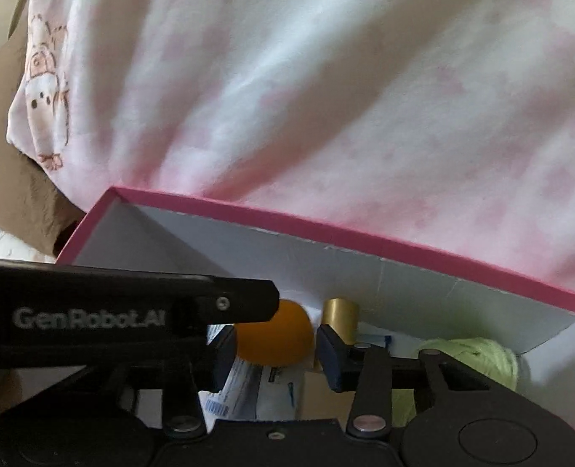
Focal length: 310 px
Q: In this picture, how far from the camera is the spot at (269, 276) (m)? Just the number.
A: 0.192
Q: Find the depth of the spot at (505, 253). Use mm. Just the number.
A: 120
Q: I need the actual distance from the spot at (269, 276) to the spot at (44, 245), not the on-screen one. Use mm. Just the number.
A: 249
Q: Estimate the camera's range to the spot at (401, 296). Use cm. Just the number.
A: 14.4
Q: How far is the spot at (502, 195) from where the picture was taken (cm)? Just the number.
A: 11.4
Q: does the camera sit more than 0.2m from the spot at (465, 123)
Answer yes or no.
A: No
